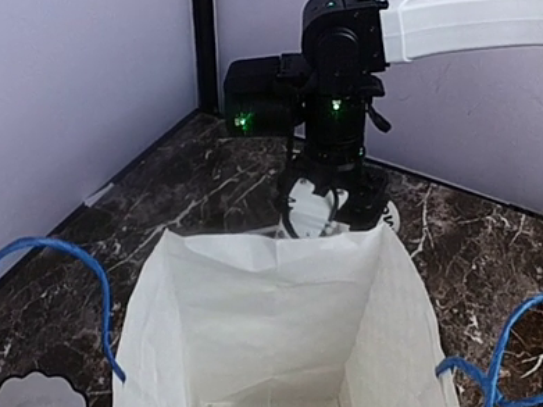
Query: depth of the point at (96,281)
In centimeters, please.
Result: about 61.6 cm
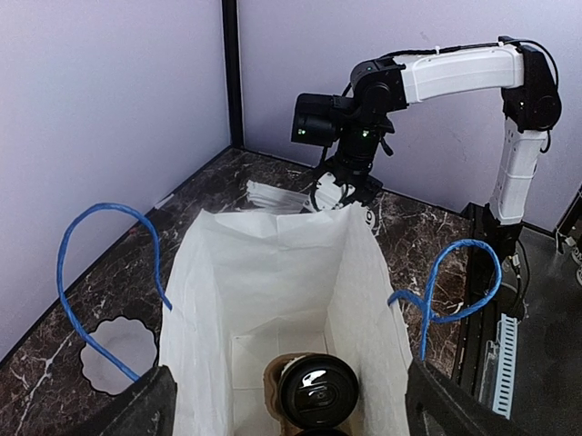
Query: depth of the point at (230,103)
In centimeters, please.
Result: about 89.6 cm
